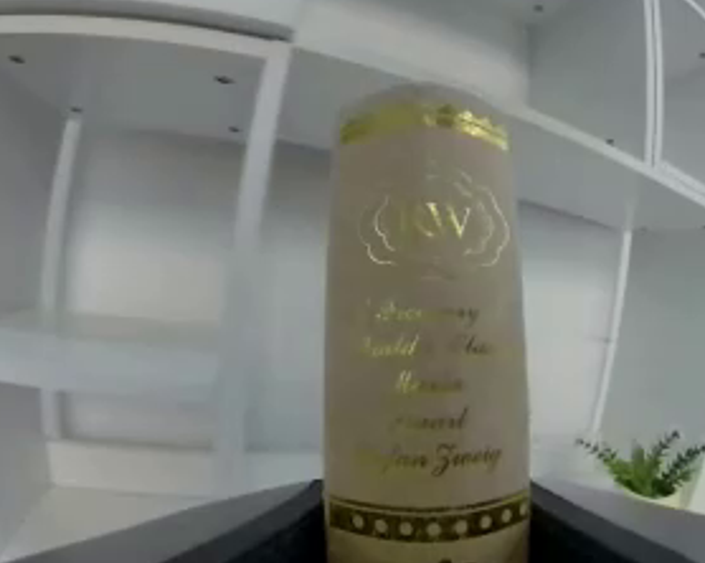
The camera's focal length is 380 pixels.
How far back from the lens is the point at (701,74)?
47.4 cm

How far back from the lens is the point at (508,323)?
8.5 cm

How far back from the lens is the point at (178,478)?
49.3 cm

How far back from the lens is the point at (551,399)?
65.0 cm

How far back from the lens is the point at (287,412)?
55.5 cm

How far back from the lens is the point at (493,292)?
8.4 cm

